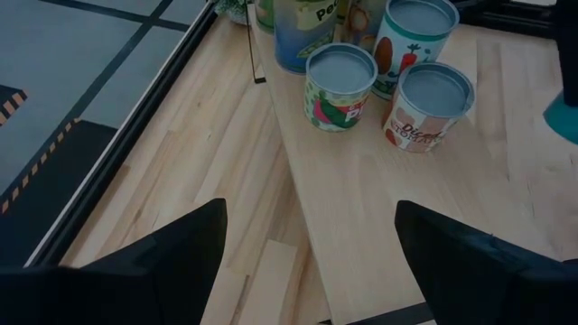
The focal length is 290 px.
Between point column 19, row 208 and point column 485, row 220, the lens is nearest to point column 485, row 220.
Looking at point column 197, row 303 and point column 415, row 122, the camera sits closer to point column 197, row 303.
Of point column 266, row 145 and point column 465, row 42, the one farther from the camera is point column 465, row 42.
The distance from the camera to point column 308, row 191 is 269 millimeters.
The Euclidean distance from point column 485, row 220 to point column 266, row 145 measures 307 millimeters.
